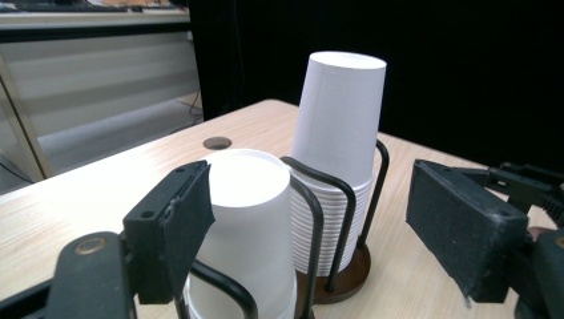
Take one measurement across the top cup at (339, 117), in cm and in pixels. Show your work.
Actual span ≈ 5.7 cm
Opposite edges: (299, 111), (378, 124)
Span in the image = √((378 - 299)² + (124 - 111)²) = 80 px
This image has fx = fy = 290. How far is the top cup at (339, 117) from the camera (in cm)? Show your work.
Distance = focal length × actual span / span in the image = 290 × 5.7 / 80 = 20.7 cm
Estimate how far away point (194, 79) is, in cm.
186.6
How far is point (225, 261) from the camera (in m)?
0.15
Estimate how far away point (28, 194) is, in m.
0.36
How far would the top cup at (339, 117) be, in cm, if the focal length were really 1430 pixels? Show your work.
Distance = focal length × actual span / span in the image = 1430 × 5.7 / 80 = 101.9 cm
